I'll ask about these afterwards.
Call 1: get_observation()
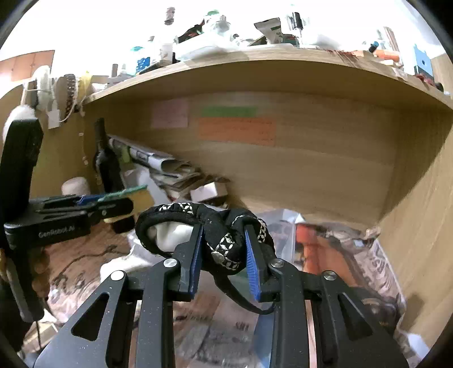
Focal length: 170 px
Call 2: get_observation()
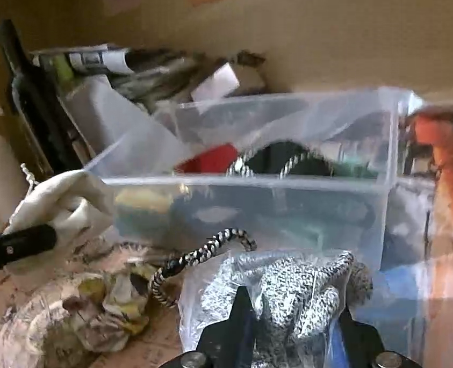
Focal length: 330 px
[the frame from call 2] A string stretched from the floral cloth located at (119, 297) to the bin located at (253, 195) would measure 0.119 m.
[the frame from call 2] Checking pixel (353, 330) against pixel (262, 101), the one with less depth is pixel (353, 330).
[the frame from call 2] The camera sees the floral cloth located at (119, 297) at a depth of 0.217 m.
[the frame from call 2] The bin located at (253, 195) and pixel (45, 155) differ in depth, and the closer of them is the bin located at (253, 195).
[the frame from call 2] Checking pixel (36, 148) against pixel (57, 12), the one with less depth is pixel (36, 148).
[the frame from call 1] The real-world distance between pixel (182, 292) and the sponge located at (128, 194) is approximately 0.151 m.
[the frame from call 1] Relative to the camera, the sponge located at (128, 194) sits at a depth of 0.177 m.
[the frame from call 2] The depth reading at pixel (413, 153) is 0.304 m.
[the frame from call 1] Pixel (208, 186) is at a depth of 0.418 m.
